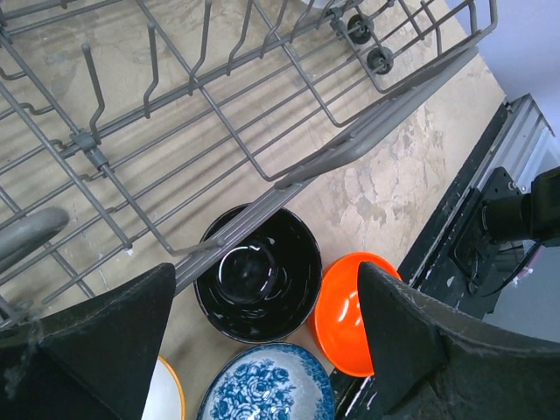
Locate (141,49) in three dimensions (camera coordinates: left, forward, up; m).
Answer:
(0.134, 0.316, 0.153)

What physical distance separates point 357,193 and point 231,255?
0.589 ft

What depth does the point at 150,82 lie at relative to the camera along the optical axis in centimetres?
31.5

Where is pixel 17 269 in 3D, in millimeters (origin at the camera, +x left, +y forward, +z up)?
(196, 248, -41)

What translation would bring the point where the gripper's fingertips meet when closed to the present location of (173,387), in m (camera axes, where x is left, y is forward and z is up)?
(0.071, 0.092, -0.099)

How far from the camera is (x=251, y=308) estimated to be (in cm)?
29.9

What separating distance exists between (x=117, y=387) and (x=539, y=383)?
0.327 feet

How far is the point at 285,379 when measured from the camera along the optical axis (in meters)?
0.309

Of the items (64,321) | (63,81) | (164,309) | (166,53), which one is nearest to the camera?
(64,321)

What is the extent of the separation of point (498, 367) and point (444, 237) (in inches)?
17.86

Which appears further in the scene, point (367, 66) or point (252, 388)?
point (367, 66)

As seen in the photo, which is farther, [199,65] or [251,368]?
[199,65]

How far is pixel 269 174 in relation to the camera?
0.358 metres

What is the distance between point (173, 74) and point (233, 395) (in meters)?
0.299

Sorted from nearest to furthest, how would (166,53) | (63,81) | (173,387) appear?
(173,387) < (63,81) < (166,53)

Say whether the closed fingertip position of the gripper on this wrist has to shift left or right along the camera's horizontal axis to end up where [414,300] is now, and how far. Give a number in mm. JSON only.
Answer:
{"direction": "right", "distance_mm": 46}

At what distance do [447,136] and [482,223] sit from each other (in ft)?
0.451

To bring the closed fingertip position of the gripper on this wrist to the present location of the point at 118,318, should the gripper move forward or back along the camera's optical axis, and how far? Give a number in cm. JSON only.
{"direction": "back", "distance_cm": 5.2}

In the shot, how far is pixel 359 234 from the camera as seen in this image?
40.0 centimetres

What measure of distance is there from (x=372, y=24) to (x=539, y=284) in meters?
0.477

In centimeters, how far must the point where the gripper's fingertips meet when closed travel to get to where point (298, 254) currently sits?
15.8

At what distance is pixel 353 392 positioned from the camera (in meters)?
0.363

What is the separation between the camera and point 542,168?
1.996 ft

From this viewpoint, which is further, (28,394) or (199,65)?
(199,65)

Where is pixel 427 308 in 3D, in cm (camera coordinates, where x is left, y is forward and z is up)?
(-3.9, 9.1, -2.6)

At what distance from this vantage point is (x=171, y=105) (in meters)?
0.321

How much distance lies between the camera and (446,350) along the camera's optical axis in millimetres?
70
